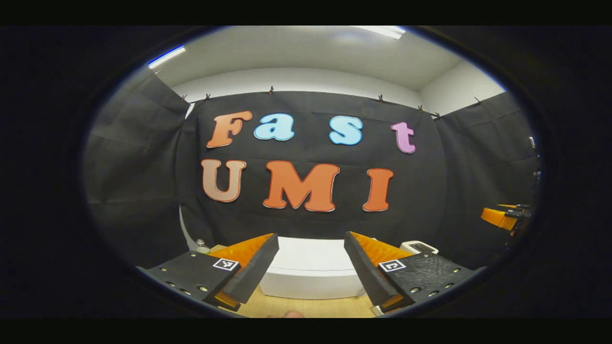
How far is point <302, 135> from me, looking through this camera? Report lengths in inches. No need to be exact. Around 27 in
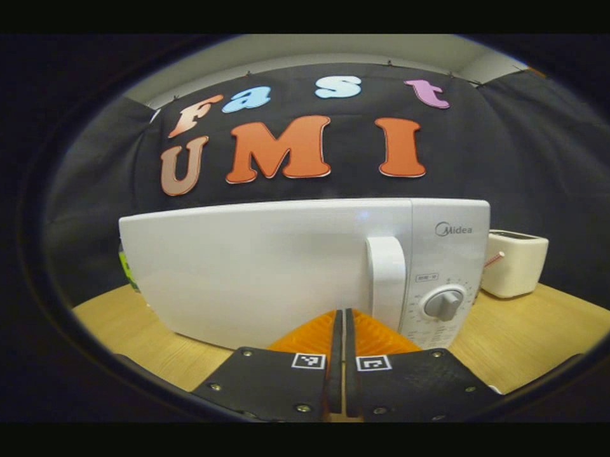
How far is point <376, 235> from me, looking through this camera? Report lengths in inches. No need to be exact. Around 5 in
